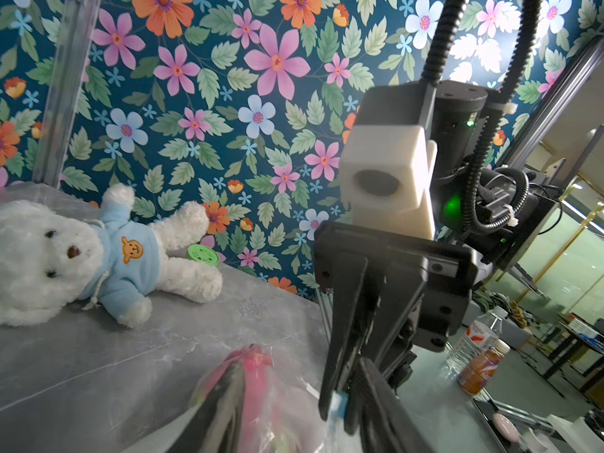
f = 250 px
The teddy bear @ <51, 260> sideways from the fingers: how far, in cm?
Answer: Probably 31.0 cm to the left.
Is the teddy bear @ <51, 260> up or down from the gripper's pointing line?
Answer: Shift down.
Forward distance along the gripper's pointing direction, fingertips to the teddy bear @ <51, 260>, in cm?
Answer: Something like 19.7 cm.
